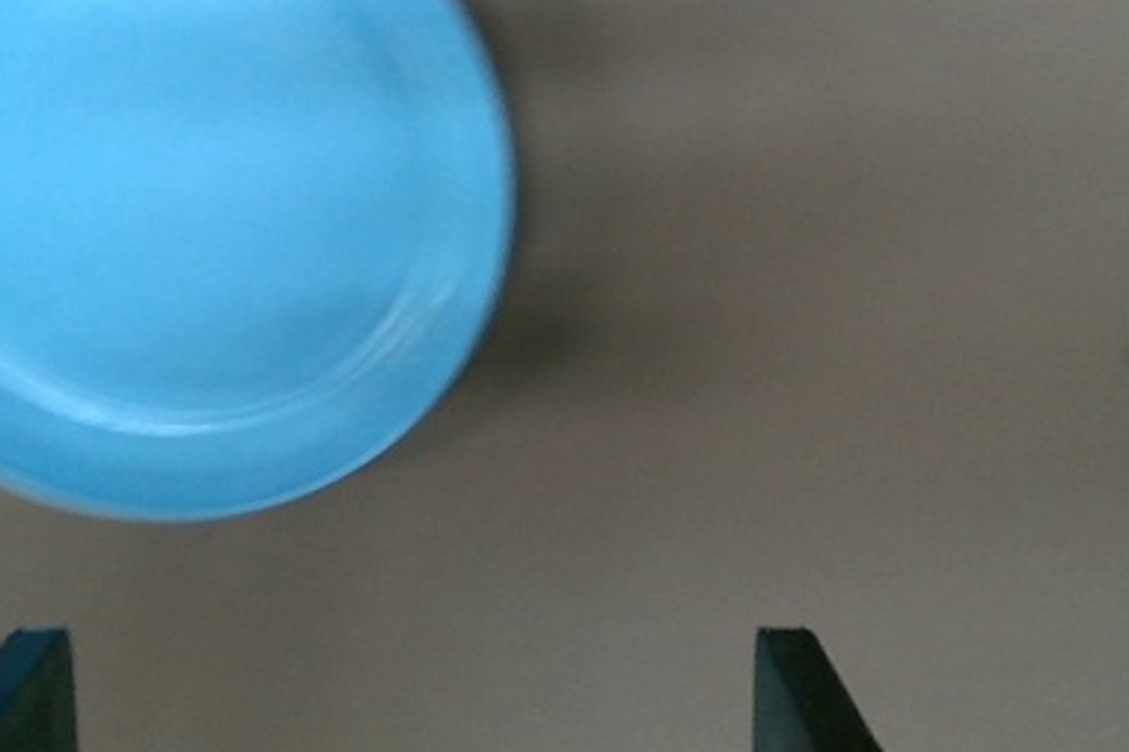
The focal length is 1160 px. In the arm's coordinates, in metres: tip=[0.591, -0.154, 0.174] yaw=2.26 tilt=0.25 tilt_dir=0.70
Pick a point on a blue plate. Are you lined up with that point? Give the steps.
Blue plate: at (135, 159)
Spot straight below the gripper: (449, 249)
Error right in the image ≈ -0.086 m
Error up in the image ≈ 0.026 m
Image right, in the arm's axes = (cos(yaw), sin(yaw)) = (cos(2.26), sin(2.26)) = (-0.636, 0.772)
Image up, in the arm's axes = (-sin(yaw), cos(yaw)) = (-0.772, -0.636)
Move = error right * image right + error up * image up = -0.086 * (-0.636, 0.772) + 0.026 * (-0.772, -0.636) = (0.035, -0.083) m
Target = tip + move = (0.591, -0.154) + (0.035, -0.083) = (0.626, -0.237) m
Distance to move = sqrt(0.035^2 + (-0.083)^2) = 0.090 m
Lined up (within 0.02 m)? 0.090 >= 0.02, so no
